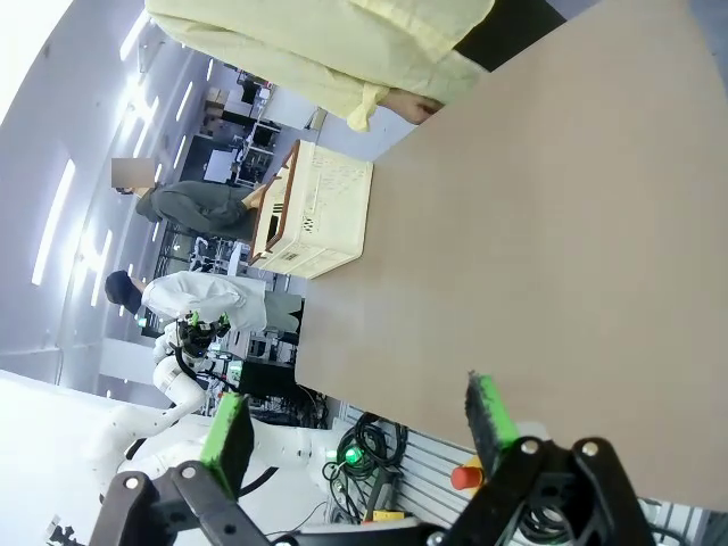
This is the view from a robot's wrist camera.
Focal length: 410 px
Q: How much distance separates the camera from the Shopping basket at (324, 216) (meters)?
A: 0.942
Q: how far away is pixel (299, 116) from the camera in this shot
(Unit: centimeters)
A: 453.5
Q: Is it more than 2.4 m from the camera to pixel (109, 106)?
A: Yes.
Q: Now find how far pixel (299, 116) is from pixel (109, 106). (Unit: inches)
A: 86.3
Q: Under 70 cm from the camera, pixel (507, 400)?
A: Yes.
